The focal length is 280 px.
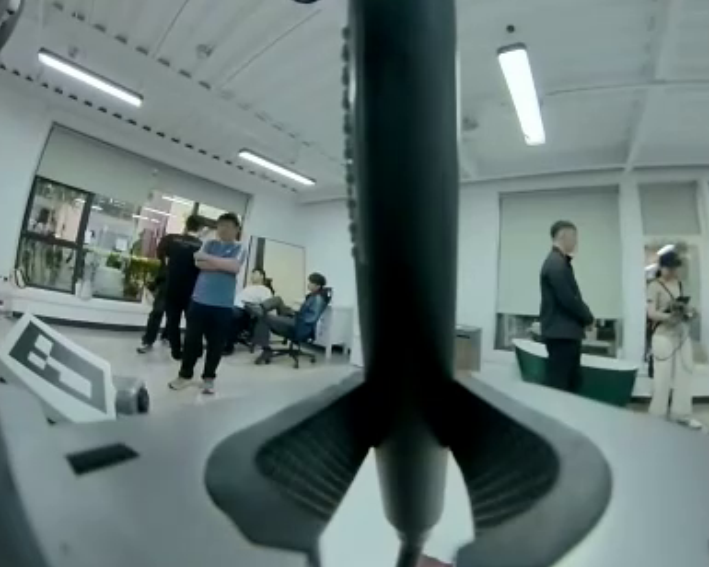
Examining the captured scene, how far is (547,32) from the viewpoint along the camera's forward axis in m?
1.021

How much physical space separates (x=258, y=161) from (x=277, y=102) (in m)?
0.842

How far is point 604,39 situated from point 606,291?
8.298 ft

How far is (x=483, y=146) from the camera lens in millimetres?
2625

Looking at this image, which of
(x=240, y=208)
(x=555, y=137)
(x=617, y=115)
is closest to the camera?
(x=617, y=115)

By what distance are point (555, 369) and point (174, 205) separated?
522.2cm

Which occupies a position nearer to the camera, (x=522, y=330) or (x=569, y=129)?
(x=569, y=129)

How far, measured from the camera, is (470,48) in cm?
136.5

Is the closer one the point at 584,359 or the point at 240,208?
the point at 584,359

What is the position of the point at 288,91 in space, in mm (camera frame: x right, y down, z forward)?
(-692, -1733, 2225)

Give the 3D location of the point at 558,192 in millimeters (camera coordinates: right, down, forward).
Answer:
(2430, -1041, 2625)

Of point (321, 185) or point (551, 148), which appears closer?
point (551, 148)

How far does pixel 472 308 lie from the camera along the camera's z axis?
3328mm

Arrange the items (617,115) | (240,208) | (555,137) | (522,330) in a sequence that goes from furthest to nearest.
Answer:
(240,208) > (522,330) > (555,137) > (617,115)

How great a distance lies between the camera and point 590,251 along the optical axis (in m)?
2.414

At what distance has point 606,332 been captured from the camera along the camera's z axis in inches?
92.38

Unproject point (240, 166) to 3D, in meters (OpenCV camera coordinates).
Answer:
(-1.974, -1.869, 4.369)

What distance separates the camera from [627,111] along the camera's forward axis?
1.375 m

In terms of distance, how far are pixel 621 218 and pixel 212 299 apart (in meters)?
4.209

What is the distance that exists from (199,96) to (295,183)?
2.485m

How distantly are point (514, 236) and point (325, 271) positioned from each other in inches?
122.07

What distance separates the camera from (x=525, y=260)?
290.7 cm

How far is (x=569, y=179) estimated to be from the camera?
8.150ft
